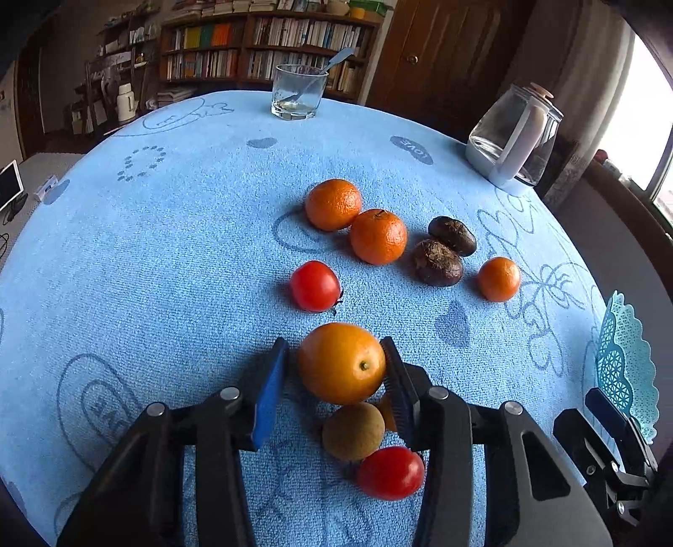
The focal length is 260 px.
the big orange at pixel column 342, row 361 - width: 3.6 cm
the cherry tomato at pixel column 314, row 283 physical width: 2.5 cm
distant one of the big orange at pixel column 342, row 361, the blue cloth: the blue cloth
the cherry tomato at pixel column 314, row 283 distance from lens: 13.1 cm
the blue cloth at pixel column 143, row 287 → the cherry tomato at pixel column 314, row 283 length: 10.3 cm
